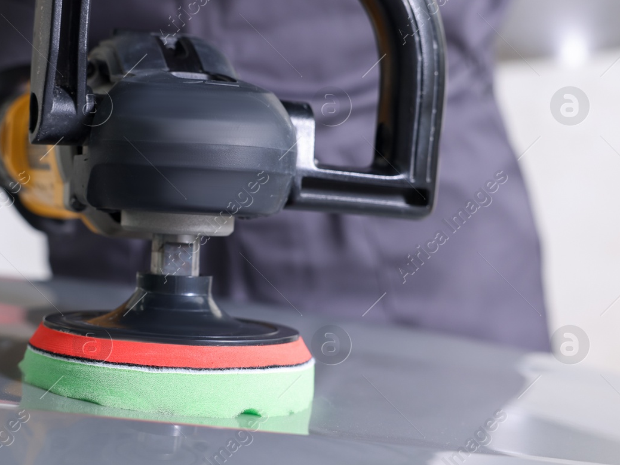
Straight-line distance, the red foam layer at pixel (x=169, y=353) to the green foam polishing pad at pixel (x=172, y=375): 1.1 cm.
Looking through the camera, the handle grip at pixel (x=398, y=80) is about 71.6 cm away.
Relative to the camera, the green foam polishing pad sits at a depth of 59.8 cm.
In the real world, the longest dimension of the green foam polishing pad is about 14.5 cm.
